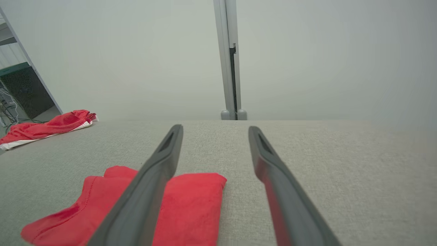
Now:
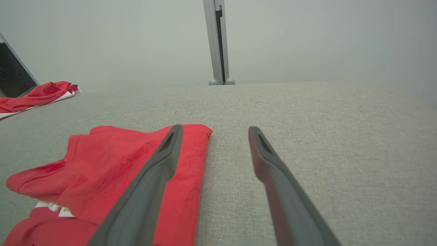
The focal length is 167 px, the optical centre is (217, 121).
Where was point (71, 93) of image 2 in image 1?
[89, 122]
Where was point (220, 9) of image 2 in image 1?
[233, 47]
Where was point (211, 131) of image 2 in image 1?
[225, 179]
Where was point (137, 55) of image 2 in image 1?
[153, 85]
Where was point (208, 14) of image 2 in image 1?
[222, 49]
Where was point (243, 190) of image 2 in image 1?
out of view
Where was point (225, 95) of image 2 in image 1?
[239, 135]
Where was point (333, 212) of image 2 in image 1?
out of view
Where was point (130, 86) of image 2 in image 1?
[144, 114]
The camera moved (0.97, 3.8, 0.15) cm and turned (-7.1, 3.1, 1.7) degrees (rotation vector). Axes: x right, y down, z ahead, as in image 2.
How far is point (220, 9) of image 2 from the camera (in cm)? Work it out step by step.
In image 1: (233, 47)
Lens distortion: small
With the camera's turn undone = (233, 47) rotated by (7.1, -3.1, -1.7) degrees = (222, 21)
Disparity in y = 21 - 9 = 12 px
Pixels from centre = 21 - 121 = -100 px
Depth = (focal length * move down - pixels from centre * move ahead) / disparity = (167 * 3.8 - (-100) * 0.15) / 12 = (634.6 - (-15)) / 12 = 649.6 / 12 = 54.1 cm
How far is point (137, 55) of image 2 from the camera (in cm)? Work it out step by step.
In image 1: (153, 85)
Lens distortion: small
With the camera's turn undone = (153, 85) rotated by (7.1, -3.1, -1.7) degrees = (138, 64)
Disparity in y = 64 - 55 = 9 px, too small to triangulate
Depth ≈ 67.3 cm
